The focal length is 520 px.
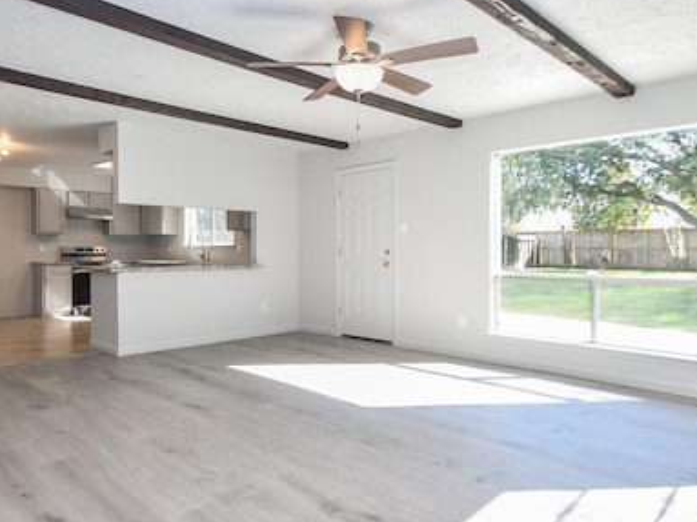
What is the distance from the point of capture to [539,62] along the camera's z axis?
3711mm

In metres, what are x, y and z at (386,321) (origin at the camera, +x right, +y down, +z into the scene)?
(0.43, 0.70, 6.18)

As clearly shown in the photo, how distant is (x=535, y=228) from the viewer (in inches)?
202

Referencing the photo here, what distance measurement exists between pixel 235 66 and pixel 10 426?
9.04ft

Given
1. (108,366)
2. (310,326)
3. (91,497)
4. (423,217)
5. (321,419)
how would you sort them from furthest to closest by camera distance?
1. (310,326)
2. (423,217)
3. (108,366)
4. (321,419)
5. (91,497)

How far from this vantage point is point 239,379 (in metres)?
4.46

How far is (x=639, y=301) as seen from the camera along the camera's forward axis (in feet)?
14.8

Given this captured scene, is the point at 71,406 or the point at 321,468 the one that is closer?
the point at 321,468

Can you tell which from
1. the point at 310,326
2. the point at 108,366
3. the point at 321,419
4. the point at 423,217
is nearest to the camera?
the point at 321,419

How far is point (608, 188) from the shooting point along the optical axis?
4729 millimetres

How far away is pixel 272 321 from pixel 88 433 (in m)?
3.79

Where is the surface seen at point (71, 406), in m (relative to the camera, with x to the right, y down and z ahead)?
(-2.00, 1.04, 3.64)

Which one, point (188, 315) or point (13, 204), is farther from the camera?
point (13, 204)

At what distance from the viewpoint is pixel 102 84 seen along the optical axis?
3.95m

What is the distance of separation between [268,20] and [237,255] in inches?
162

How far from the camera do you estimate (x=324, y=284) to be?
6.85 meters

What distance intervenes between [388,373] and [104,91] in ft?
11.4

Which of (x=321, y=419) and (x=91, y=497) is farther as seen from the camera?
(x=321, y=419)

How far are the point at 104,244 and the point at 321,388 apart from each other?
238 inches

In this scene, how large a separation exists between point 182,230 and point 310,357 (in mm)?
2233

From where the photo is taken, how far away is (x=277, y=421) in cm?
344

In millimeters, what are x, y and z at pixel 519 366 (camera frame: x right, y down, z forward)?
(1595, 991, 5039)

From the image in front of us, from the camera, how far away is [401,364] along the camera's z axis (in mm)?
5117
